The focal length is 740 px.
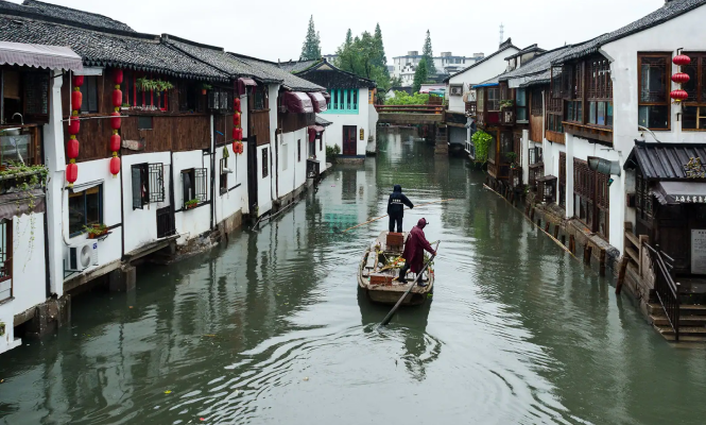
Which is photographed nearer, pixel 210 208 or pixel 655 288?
pixel 655 288

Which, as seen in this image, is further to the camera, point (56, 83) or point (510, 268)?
point (510, 268)

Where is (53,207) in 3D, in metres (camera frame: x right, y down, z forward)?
(-6.09, -0.10, 15.16)

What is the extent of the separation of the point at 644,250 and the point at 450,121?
45416 mm

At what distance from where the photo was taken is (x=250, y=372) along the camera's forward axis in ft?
45.2

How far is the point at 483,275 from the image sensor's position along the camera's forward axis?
21766 millimetres

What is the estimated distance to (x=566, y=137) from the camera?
2558 centimetres

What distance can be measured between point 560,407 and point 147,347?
8068 mm

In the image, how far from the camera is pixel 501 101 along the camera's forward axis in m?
38.5

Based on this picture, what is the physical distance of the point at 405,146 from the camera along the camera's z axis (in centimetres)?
7344

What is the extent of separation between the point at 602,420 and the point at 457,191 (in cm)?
2882

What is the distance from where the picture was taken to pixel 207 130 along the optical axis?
24.1 meters

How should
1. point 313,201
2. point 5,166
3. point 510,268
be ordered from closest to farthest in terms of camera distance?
point 5,166 < point 510,268 < point 313,201

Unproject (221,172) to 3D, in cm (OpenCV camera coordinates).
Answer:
(-451, -137, 2555)

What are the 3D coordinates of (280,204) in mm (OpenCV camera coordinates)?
(-3219, -355, 33219)

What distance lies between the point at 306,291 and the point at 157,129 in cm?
619

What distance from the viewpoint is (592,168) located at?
20.7 meters

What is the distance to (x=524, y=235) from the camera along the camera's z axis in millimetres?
28016

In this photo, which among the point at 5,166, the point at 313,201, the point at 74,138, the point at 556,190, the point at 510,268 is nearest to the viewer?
the point at 5,166

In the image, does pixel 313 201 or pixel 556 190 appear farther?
pixel 313 201

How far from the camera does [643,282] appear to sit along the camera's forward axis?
16828 millimetres

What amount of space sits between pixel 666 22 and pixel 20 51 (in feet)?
46.4

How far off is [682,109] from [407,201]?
27.7ft
